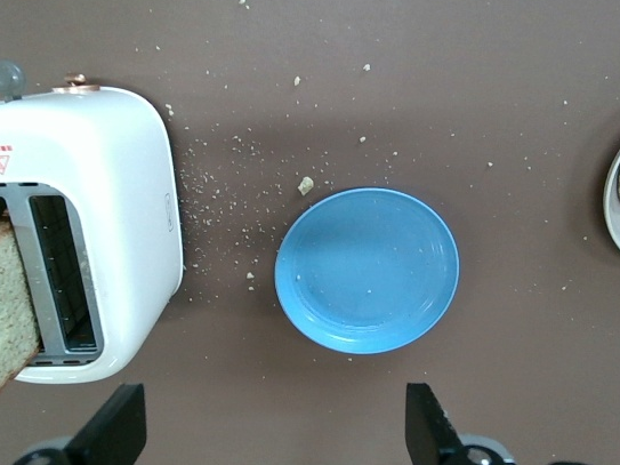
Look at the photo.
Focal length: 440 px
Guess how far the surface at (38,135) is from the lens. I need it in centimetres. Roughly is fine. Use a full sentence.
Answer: From the look of it, the surface at (38,135) is 28 cm from the camera.
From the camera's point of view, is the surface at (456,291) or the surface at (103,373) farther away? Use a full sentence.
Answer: Checking the surface at (103,373) against the surface at (456,291), the farther from the camera turns out to be the surface at (456,291).
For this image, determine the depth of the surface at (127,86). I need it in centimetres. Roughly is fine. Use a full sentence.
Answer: Relative to the camera, the surface at (127,86) sits at a depth of 42 cm.
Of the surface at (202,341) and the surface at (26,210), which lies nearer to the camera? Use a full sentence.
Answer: When the surface at (202,341) and the surface at (26,210) are compared by distance to the camera, the closer is the surface at (26,210).
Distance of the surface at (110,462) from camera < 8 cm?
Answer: No.
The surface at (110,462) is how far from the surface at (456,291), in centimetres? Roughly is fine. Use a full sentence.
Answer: The direct distance between the surface at (456,291) and the surface at (110,462) works out to 45 cm.
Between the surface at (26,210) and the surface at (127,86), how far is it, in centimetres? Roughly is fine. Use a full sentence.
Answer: distance from the surface at (127,86) to the surface at (26,210) is roughly 17 cm
